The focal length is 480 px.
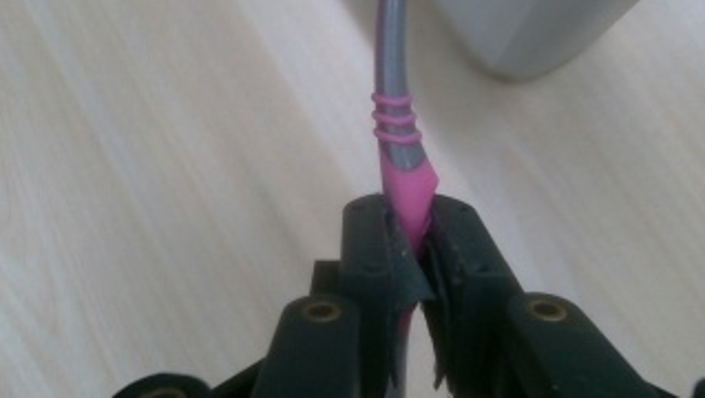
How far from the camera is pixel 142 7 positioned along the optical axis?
210 mm

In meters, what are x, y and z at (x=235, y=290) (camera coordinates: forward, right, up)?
(0.192, -0.046, -0.037)

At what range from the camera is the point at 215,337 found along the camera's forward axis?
0.618ft

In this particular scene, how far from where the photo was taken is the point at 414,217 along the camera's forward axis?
95mm

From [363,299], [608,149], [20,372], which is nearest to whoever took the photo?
[363,299]

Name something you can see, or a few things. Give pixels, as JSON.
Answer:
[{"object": "toothbrush", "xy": [398, 102]}]

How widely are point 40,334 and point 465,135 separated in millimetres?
188

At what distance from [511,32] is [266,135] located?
105mm

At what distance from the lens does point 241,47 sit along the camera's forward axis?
0.21 metres

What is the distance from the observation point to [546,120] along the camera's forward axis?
0.687 feet

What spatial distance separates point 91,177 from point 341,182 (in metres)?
0.10

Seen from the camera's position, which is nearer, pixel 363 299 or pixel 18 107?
pixel 363 299

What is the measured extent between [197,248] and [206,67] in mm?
77

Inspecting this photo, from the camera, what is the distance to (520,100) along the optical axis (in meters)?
0.21

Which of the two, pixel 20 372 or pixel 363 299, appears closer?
pixel 363 299

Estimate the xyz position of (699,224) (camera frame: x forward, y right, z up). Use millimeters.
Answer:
(204, 150, -11)

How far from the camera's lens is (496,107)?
20.9 cm

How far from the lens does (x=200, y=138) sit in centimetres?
20.1
